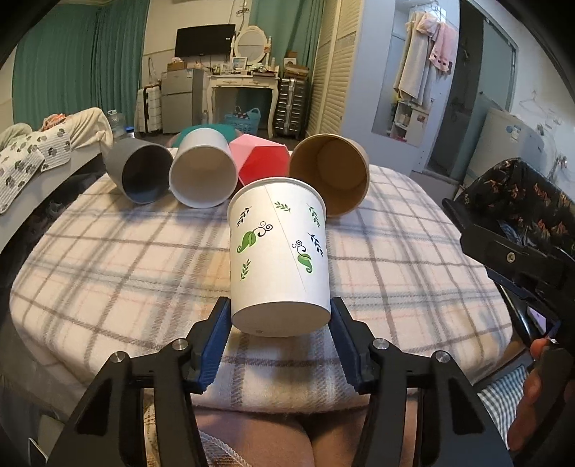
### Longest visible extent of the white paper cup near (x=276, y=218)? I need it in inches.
approx. 3.6 in

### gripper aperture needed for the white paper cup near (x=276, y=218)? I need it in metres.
approx. 0.051 m

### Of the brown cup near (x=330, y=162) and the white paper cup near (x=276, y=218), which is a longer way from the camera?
the brown cup

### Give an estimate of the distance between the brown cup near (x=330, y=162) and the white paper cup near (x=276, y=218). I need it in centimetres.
approx. 20.0 cm

